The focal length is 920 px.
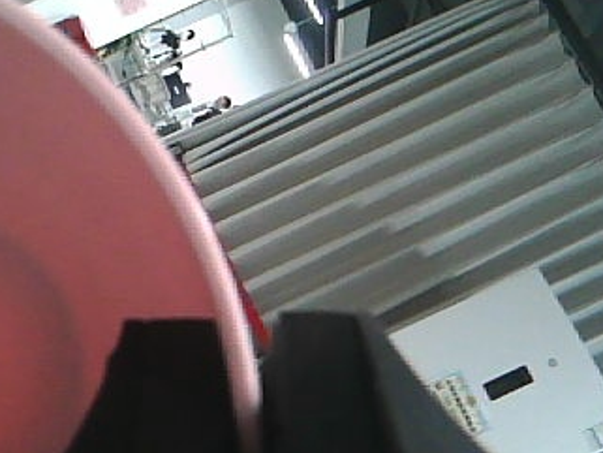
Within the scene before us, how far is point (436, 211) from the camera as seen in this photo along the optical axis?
2.56m

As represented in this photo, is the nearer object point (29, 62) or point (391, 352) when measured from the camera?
point (391, 352)

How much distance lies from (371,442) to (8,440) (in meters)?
0.09

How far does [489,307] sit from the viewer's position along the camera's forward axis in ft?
7.97

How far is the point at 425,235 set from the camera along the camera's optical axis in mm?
2546

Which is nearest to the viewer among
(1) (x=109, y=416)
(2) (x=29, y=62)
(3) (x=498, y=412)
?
(1) (x=109, y=416)

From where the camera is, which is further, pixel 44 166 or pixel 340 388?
pixel 44 166

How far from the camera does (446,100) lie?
2666mm

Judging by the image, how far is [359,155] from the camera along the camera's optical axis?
260.7 cm

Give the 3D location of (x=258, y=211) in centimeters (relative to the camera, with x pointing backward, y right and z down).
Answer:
(-255.0, -12.0, -4.1)

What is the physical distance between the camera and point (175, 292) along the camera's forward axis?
5.95 inches

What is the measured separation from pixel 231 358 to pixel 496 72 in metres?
2.70

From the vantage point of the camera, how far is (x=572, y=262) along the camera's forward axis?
2534mm

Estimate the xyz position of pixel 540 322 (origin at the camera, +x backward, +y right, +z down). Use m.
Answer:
(-2.422, 0.601, 0.238)

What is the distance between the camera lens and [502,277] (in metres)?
2.51

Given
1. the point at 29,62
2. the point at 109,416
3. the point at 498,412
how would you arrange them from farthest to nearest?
the point at 498,412 → the point at 29,62 → the point at 109,416

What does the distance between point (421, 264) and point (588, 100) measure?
2.267ft

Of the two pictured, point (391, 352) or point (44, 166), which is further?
point (44, 166)

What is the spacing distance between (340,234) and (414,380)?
243.9cm

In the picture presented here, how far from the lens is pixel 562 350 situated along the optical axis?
241.2cm

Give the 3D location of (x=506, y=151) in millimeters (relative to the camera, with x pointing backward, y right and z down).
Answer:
(-2631, 575, -214)

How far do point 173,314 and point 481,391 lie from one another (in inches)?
91.83
